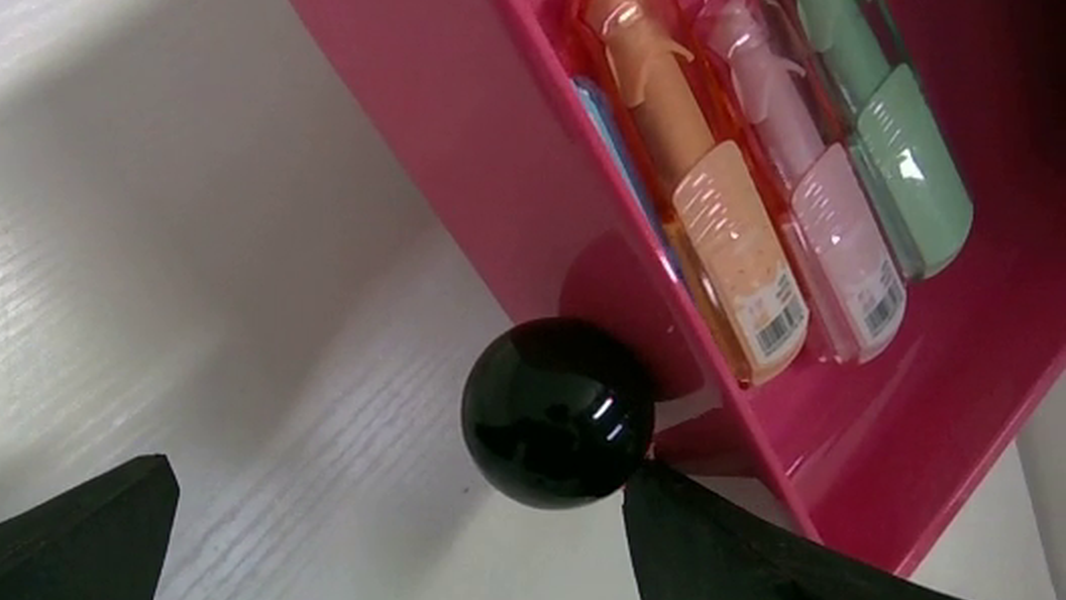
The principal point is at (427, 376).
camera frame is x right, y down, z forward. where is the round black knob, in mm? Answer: (17, 4, 106)
